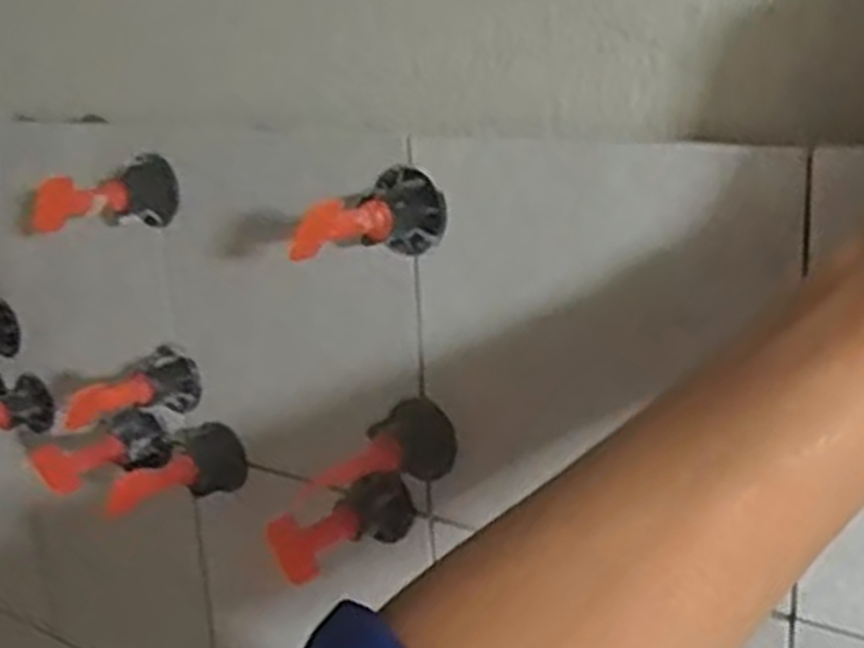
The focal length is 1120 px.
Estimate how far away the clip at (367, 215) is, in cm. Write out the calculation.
Endpoints: (294, 224), (447, 218)
Actual span ≈ 5.2 cm
Span in the image = √((447 − 294)² + (224 − 218)²) = 153 px
Distance from the camera = focal length × actual span ÷ span in the image = 1120 × 5.2 ÷ 153 = 38.1 cm
